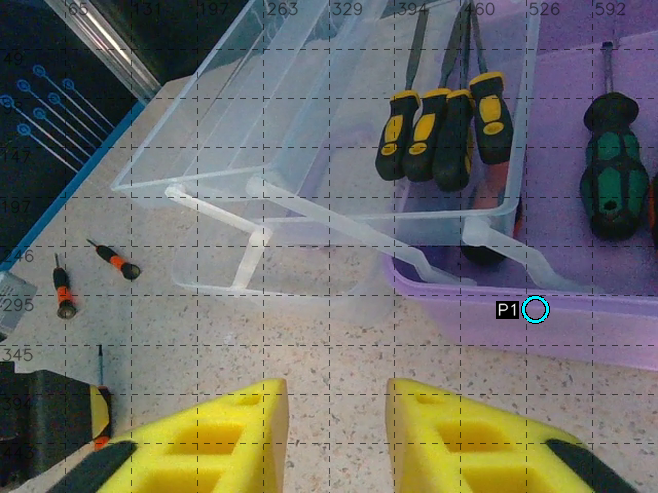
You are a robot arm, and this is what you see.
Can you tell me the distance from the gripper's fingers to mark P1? roughly 0.093 metres
